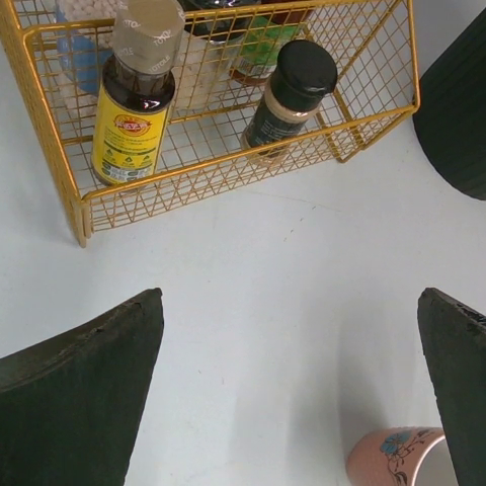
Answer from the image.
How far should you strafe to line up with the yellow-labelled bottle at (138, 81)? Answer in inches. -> left 2.9
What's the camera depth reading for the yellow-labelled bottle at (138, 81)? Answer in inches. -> 8.3
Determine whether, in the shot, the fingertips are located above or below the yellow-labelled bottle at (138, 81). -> below
